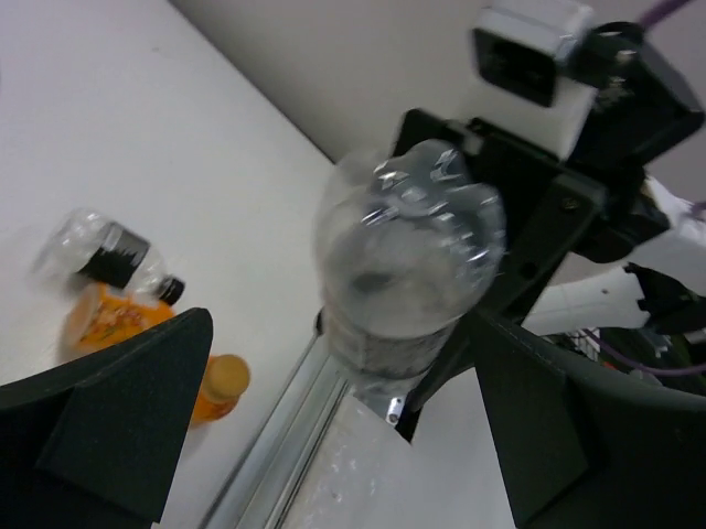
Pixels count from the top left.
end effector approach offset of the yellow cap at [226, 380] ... 81 mm
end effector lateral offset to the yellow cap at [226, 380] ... left: 107 mm
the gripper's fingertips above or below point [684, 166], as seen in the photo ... below
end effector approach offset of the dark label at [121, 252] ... 202 mm
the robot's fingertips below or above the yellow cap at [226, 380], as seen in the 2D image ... above
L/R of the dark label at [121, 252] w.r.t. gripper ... left
